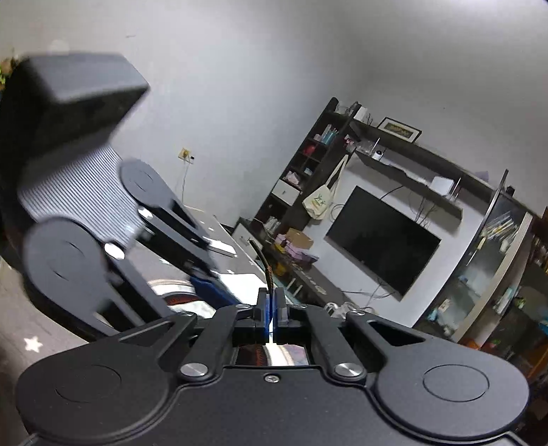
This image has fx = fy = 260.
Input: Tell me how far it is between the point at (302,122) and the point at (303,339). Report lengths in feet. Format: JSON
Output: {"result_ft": 9.0}
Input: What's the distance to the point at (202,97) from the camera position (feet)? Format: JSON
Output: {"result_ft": 6.0}
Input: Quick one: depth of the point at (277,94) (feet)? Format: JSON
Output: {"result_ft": 7.3}
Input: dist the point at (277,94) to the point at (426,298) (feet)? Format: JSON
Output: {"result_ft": 7.5}
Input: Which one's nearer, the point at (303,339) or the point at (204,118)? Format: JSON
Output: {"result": "point at (303,339)"}
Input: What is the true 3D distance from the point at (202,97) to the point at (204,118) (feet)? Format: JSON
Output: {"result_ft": 0.6}
